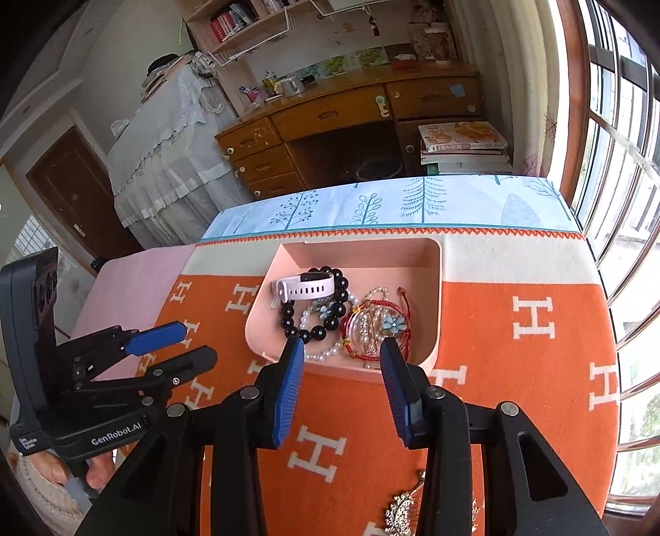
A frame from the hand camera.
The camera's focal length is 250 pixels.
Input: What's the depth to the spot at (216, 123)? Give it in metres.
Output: 1.043 m
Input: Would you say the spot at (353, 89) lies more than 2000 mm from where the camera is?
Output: no
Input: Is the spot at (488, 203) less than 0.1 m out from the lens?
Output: no
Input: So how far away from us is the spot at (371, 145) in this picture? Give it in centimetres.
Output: 112.4 cm
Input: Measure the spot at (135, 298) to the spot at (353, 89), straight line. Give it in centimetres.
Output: 112.7 cm
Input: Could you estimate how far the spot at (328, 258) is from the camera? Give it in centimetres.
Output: 28.5 cm
